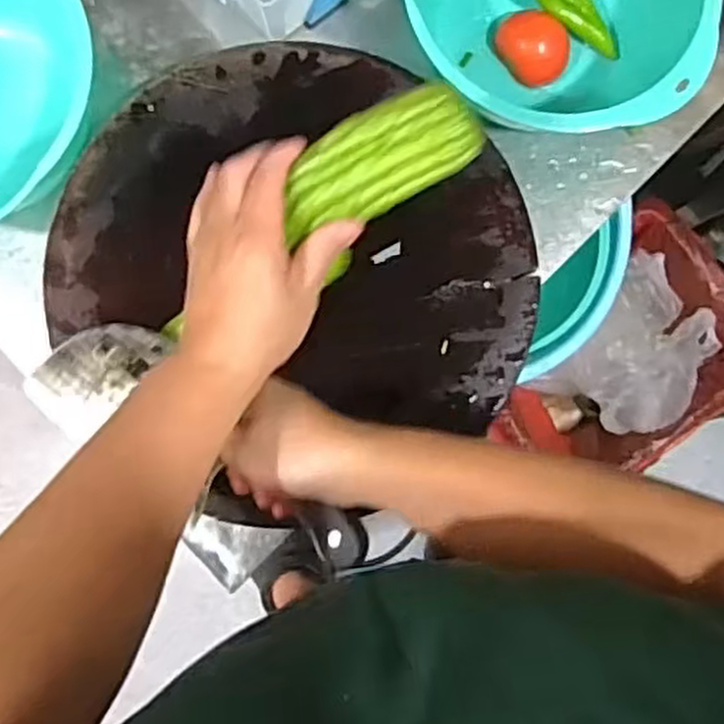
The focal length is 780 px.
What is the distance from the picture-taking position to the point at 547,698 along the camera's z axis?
0.844ft

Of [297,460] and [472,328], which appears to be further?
[472,328]

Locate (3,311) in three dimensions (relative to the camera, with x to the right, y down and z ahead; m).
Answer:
(-0.267, -0.041, 0.585)

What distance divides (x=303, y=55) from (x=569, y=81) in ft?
0.696

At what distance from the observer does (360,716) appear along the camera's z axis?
276mm

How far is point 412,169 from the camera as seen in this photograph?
1.380ft

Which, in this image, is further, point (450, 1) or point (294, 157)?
point (450, 1)

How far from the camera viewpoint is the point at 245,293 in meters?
0.414

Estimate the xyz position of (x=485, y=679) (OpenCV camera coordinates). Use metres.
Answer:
(0.043, 0.107, 0.278)

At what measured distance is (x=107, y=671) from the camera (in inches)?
14.34

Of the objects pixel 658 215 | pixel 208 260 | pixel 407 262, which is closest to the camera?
pixel 208 260

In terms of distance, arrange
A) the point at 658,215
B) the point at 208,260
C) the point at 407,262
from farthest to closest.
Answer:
1. the point at 658,215
2. the point at 407,262
3. the point at 208,260

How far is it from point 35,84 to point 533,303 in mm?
413

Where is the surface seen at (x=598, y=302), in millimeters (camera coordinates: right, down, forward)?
(227, -61, 736)

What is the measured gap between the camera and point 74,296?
554mm

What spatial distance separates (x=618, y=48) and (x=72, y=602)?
1.780 feet

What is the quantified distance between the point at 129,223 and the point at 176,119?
8.4 centimetres

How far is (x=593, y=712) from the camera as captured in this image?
0.246 meters

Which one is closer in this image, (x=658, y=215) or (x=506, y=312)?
(x=506, y=312)

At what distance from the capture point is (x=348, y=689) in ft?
0.939

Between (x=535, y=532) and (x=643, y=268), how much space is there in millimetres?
636

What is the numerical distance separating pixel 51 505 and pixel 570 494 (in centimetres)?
24.7

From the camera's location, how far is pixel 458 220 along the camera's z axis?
22.04 inches
